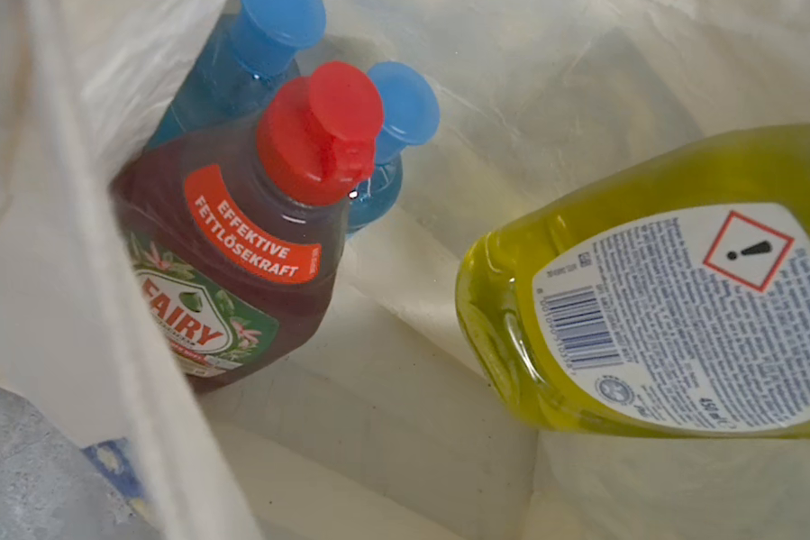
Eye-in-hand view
Suppose the red cap seen at column 322, row 120 gets towed away from the yellow-green dish soap bottle seen at column 688, row 304. Which side of the red cap seen at column 322, row 120 is at the back, left or right? Answer in JSON.

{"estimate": "right"}

On a centred gripper, which side is a bumper pad against the brown red-capped bottle seen at column 232, row 202 least needed, right or left? Answer in JSON.

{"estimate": "right"}

To slide the brown red-capped bottle seen at column 232, row 202 away from the yellow-green dish soap bottle seen at column 688, row 304, which way should I push it, right or left, from the camera's view? Answer in JSON.

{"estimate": "left"}

